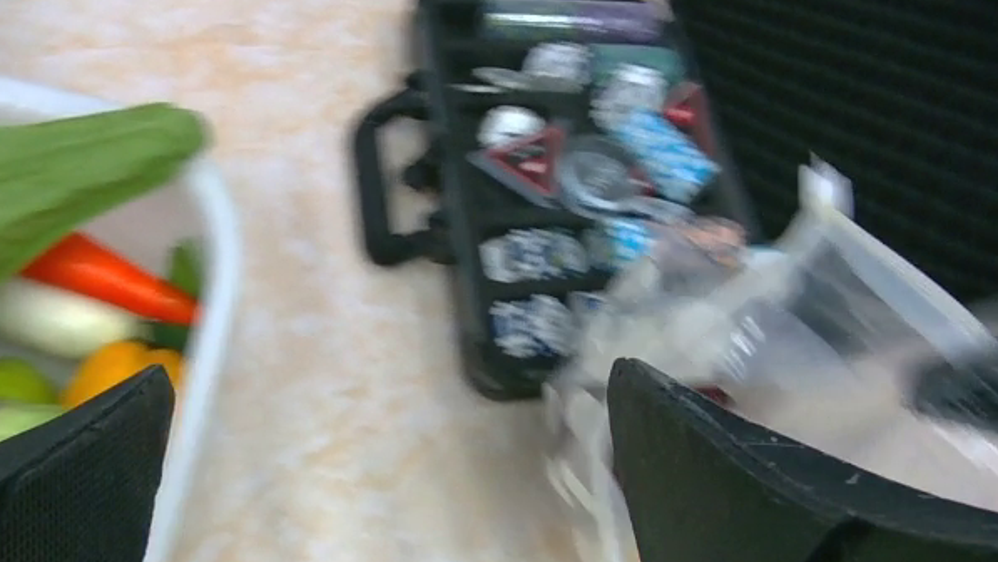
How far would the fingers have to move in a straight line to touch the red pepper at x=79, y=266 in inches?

11.6

